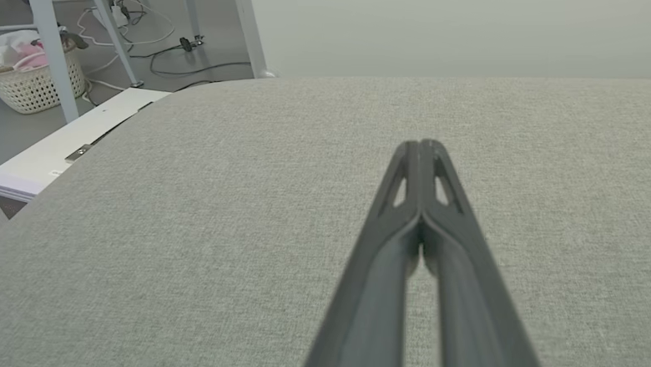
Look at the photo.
Question: Work out how far the basket seen at <29, 73> is from the camera's viewpoint. Reply in plain English.
Answer: Along the camera's viewing axis, the basket seen at <29, 73> is 126.2 cm out.

Question: How far back from the lens is the spot at pixel <133, 9>? Reply in plain English.
Answer: From the viewpoint of this photo, the spot at pixel <133, 9> is 212.8 cm away.

Question: Between the basket seen at <29, 73> and the spot at pixel <52, 89>, how far is it? Reply in plain English.
Answer: Between the spot at pixel <52, 89> and the basket seen at <29, 73>, the distance is 8.0 cm.

